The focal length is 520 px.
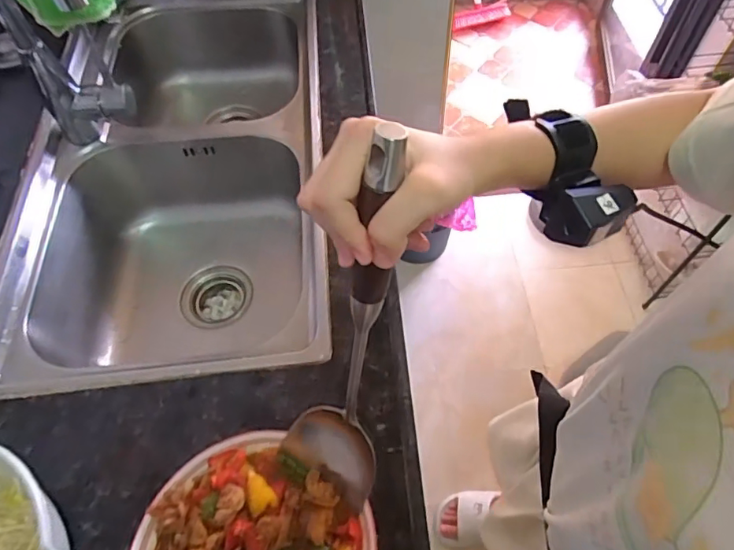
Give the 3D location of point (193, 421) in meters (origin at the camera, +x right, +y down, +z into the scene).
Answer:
(-0.170, 0.146, 0.549)

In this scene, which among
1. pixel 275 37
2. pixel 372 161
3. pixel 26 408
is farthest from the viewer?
pixel 275 37

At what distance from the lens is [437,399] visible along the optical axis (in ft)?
4.38

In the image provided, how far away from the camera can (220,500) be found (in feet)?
1.52

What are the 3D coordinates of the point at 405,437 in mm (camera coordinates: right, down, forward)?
(43, 163, 526)

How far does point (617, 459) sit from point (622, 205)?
6.20 inches

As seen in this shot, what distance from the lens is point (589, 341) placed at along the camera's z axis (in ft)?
4.05

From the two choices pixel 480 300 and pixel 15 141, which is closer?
pixel 15 141

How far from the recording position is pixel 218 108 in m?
1.02

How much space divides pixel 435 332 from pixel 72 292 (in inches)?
34.70

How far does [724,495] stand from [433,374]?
46.58 inches

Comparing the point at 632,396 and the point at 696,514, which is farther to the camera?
the point at 632,396

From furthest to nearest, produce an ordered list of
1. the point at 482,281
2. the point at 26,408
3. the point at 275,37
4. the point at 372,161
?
1. the point at 482,281
2. the point at 275,37
3. the point at 26,408
4. the point at 372,161

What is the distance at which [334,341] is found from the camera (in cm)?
58.3

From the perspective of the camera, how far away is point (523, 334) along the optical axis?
1404mm

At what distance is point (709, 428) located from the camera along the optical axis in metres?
0.21

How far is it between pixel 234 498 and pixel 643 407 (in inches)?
13.58

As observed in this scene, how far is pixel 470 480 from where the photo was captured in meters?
1.22

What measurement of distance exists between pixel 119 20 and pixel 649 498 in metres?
1.06

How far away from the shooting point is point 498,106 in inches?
78.34

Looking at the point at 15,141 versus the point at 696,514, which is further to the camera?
the point at 15,141

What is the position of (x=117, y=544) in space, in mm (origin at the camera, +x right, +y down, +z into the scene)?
(-218, 240, 500)

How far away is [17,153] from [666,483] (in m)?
0.85
